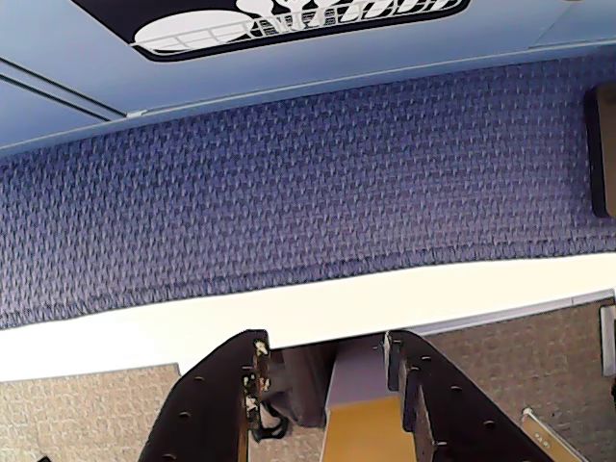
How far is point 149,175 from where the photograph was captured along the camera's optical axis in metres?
0.39

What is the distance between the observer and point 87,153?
0.39 m

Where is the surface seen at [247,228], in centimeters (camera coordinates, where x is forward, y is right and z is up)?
(38.6, -5.1, 0.0)

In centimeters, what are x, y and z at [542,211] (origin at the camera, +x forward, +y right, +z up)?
(38.1, 12.9, 1.0)

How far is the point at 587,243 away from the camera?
0.39m

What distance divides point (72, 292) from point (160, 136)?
0.12 m

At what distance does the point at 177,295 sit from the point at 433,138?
0.18 meters

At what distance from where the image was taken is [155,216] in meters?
0.39

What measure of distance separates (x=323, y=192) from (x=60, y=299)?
0.18m

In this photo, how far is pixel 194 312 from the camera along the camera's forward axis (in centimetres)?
41.2

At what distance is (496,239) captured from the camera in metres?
0.38

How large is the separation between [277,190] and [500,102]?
0.14 metres

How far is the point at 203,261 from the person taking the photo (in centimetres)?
39.0

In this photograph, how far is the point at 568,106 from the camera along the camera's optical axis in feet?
1.22

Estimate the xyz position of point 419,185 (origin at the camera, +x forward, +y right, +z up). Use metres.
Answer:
(0.381, 0.053, 0.026)

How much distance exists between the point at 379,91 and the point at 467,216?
9.2 centimetres

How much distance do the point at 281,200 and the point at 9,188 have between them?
17.6 centimetres

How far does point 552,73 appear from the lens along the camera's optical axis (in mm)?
371
